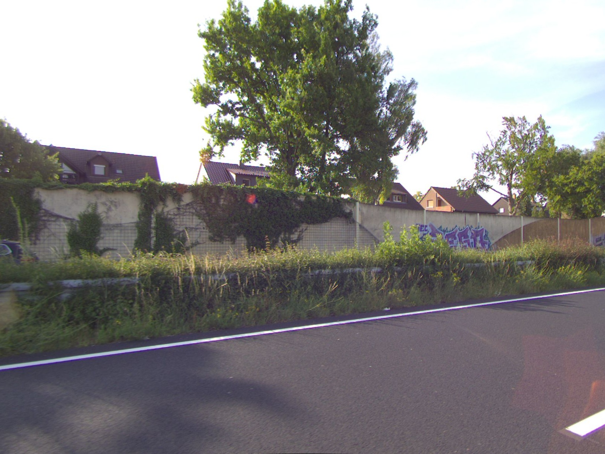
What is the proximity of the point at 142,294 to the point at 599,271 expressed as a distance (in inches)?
544

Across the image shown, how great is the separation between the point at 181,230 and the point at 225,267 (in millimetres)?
12378

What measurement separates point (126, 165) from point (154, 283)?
3691cm

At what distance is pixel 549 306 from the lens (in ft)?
24.5

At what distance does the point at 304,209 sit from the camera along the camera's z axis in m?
21.4

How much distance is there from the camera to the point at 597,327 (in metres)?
5.85

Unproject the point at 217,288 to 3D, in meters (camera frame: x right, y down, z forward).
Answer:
(-1.47, 1.02, 6.49)

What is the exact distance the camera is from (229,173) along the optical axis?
42.9 m

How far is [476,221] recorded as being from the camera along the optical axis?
29430 millimetres

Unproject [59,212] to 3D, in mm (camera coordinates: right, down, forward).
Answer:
(-10185, -568, 15844)

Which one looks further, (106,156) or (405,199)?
(405,199)

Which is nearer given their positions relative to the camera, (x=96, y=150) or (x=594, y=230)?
(x=96, y=150)

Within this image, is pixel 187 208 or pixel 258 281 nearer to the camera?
pixel 258 281

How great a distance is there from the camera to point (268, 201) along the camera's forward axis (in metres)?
20.5

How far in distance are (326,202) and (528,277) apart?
43.4 feet

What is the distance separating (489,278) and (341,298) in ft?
16.5

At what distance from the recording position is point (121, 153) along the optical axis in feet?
132

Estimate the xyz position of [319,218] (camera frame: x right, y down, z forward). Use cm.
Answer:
(99, -51, 2200)

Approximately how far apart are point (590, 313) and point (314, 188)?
20.6m

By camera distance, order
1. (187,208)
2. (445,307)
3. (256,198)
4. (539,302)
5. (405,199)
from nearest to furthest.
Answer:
(445,307)
(539,302)
(187,208)
(256,198)
(405,199)

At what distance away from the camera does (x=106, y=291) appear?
572 centimetres

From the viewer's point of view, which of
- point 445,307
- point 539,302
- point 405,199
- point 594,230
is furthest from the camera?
point 405,199

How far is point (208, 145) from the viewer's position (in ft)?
93.6
